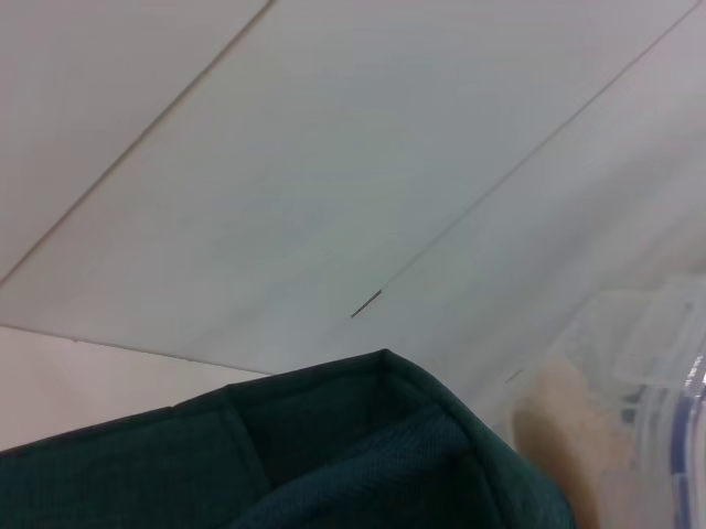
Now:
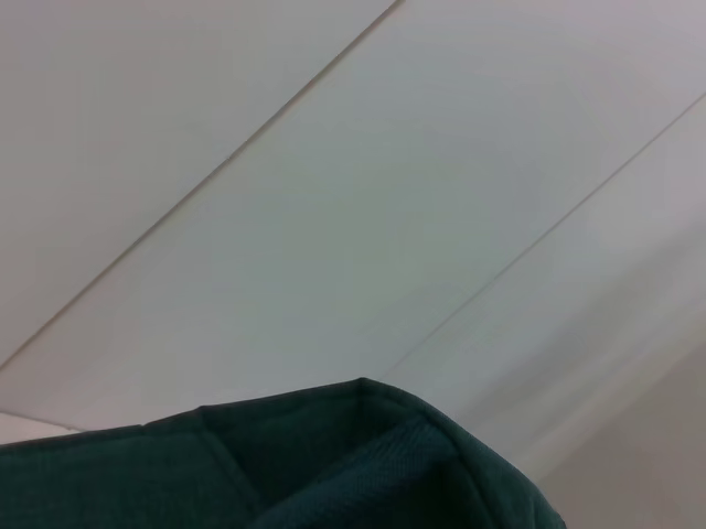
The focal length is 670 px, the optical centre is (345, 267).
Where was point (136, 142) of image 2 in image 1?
[108, 52]
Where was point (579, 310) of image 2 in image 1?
[590, 212]
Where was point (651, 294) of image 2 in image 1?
[667, 194]
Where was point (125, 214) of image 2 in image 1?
[106, 127]
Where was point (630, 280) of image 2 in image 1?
[644, 180]
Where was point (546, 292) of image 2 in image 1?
[555, 195]
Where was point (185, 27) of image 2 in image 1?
out of view
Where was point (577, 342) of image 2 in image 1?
[588, 244]
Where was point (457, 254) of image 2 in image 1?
[458, 158]
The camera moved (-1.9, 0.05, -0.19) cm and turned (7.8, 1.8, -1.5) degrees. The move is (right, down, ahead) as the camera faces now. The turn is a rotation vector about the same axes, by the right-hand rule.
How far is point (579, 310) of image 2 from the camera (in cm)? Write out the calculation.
In image 1: (590, 212)
Lens distortion: small
Corrected for the turn = (590, 212) rotated by (-7.8, -1.8, 1.5) degrees = (566, 310)
Disparity in x = 566 - 579 = -13 px
Pixels from centre = 566 - 345 = 221 px
Depth = (focal length * move right - pixels from centre * move ahead) / disparity = (670 * (-1.9) - 221 * (-0.19)) / (-13) = (-1273 - (-41.99)) / (-13) = -1231.01 / (-13) = 94.7 cm
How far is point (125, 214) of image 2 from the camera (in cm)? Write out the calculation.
In image 1: (106, 127)
Lens distortion: small
Corrected for the turn = (106, 127) rotated by (-7.8, -1.8, 1.5) degrees = (89, 213)
Disparity in x = 89 - 125 = -36 px
Pixels from centre = 89 - 345 = -256 px
Depth = (focal length * move right - pixels from centre * move ahead) / disparity = (670 * (-1.9) - (-256) * (-0.19)) / (-36) = (-1273 - 48.64) / (-36) = -1321.64 / (-36) = 36.7 cm
